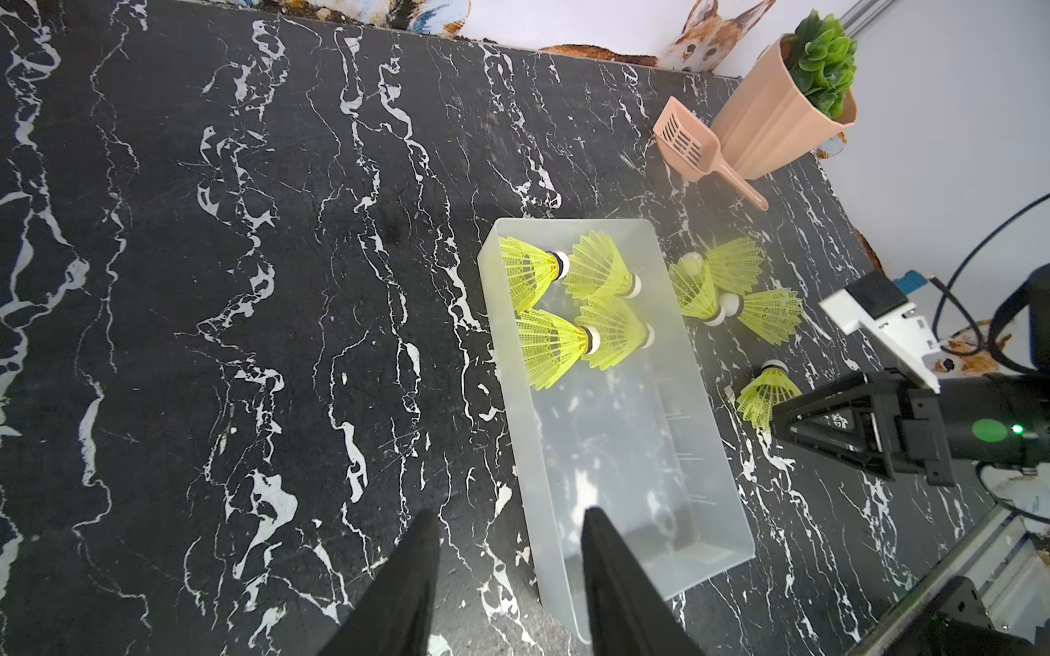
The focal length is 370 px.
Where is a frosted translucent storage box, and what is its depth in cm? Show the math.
Position in the image: (618, 443)
Edges: (511, 436), (708, 397)
Span in the image = √((708 - 511)² + (436 - 397)²) = 201 px
Actual span ≈ 18.0 cm
Depth = focal length × actual span / span in the image = 370 × 18.0 / 201 = 33.1 cm
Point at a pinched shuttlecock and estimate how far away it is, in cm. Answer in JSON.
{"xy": [537, 267], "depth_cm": 30.1}
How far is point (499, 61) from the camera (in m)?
0.44
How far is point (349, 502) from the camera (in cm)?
25.7
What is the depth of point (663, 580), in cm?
29.1
